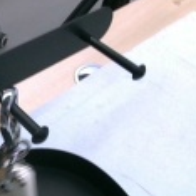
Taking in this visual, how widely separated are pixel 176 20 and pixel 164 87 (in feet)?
0.509

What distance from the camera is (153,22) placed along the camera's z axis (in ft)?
1.973

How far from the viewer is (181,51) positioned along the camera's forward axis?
0.535m

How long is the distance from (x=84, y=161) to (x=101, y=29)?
0.154 metres

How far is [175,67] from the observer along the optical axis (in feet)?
1.664

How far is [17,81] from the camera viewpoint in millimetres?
185

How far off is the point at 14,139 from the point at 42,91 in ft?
0.891

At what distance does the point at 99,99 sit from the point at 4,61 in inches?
10.65

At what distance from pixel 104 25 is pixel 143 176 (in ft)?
0.667

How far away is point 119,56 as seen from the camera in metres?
0.198

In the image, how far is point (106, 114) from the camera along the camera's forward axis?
1.385 feet

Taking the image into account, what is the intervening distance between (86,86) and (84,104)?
30 mm

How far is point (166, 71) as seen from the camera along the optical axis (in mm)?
500

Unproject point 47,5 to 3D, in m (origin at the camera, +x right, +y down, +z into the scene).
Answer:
(-0.225, -0.417, 1.631)

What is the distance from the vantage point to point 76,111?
1.359ft

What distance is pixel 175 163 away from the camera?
40.3 cm

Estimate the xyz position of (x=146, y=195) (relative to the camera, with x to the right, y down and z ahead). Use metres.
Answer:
(0.042, 0.090, 0.368)

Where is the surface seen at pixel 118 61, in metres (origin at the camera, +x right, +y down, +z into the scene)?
(0.009, -0.019, 0.198)
